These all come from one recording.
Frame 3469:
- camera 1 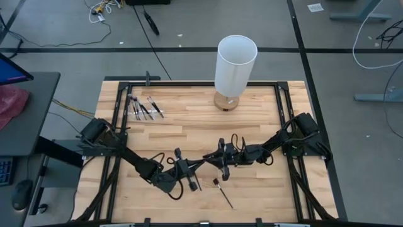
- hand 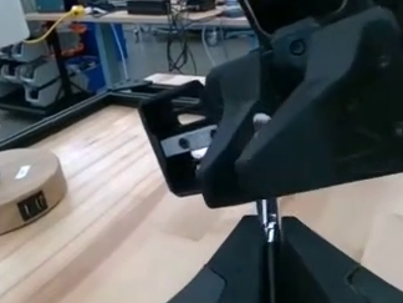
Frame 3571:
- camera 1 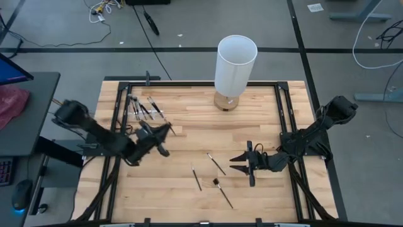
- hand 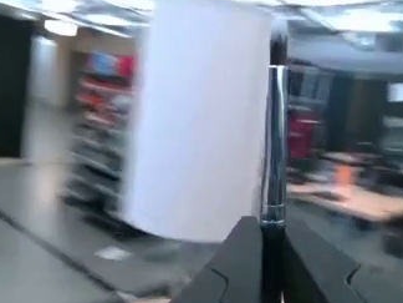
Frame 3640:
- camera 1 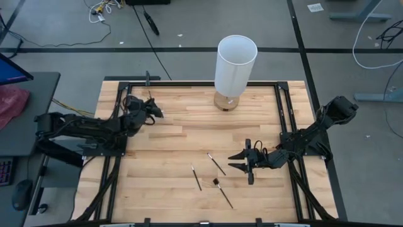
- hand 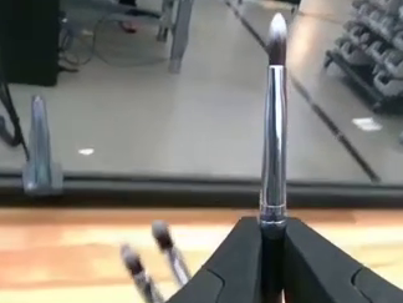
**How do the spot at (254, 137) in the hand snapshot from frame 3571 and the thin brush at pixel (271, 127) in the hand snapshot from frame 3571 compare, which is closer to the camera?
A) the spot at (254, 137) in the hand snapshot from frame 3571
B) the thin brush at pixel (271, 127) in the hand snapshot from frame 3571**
B) the thin brush at pixel (271, 127) in the hand snapshot from frame 3571

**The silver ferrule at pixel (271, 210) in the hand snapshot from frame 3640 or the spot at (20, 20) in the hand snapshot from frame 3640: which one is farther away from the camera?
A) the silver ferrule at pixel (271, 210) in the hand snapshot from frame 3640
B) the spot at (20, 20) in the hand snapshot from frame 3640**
B) the spot at (20, 20) in the hand snapshot from frame 3640

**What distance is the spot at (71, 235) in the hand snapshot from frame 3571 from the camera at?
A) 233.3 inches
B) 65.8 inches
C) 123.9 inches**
C) 123.9 inches

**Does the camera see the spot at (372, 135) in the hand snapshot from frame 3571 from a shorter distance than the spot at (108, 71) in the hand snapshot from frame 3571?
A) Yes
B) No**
B) No

